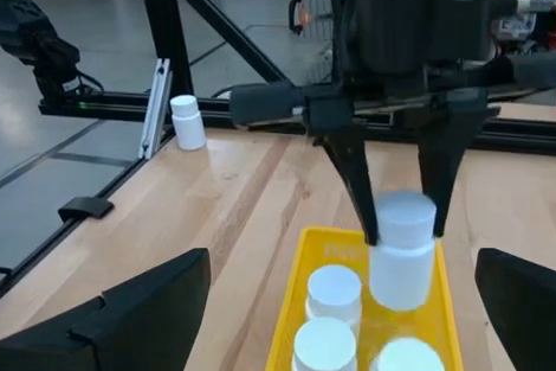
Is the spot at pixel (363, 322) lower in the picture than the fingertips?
yes
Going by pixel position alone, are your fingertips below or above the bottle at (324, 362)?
above
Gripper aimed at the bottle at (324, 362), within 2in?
no
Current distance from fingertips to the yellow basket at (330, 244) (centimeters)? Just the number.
21
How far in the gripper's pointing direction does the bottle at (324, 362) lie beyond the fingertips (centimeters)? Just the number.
7
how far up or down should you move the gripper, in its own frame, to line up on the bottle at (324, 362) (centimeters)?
down 10
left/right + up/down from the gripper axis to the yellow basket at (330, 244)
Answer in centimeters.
right 1, down 9
